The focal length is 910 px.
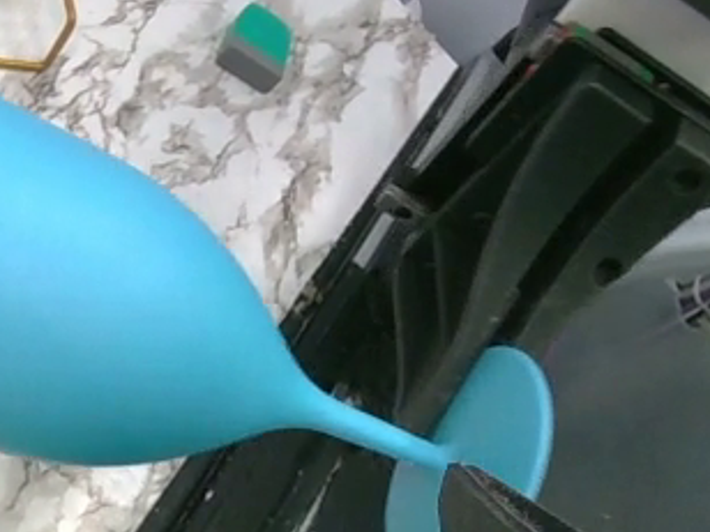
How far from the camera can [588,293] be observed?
279 mm

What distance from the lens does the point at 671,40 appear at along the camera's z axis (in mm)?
270

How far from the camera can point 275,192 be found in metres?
0.61

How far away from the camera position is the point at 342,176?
2.170 feet

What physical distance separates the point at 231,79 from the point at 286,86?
47mm

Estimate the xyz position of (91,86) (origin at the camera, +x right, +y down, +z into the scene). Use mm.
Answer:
(-162, -110, 553)

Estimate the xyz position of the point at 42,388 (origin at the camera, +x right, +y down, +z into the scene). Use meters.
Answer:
(-0.070, 0.027, 0.195)

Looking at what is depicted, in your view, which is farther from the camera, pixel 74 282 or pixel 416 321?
pixel 416 321

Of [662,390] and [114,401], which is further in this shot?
[662,390]

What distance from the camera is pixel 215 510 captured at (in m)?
0.50

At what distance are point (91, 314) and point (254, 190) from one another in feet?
1.36

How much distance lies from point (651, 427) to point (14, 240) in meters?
0.68

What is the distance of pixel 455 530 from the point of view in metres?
0.14

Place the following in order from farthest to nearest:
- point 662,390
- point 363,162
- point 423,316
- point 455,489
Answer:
1. point 662,390
2. point 363,162
3. point 423,316
4. point 455,489

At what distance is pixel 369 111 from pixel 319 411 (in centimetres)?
49.0

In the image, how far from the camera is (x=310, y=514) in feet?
1.74

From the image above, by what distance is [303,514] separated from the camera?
1.734 ft

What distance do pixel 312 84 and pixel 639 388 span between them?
0.37 m

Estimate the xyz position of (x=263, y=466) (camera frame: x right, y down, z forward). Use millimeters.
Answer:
(-54, 119, 527)

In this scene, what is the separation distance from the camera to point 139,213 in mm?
210

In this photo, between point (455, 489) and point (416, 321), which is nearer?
point (455, 489)

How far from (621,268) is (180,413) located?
141mm

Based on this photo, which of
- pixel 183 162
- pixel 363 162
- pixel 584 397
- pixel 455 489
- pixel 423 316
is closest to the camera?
pixel 455 489
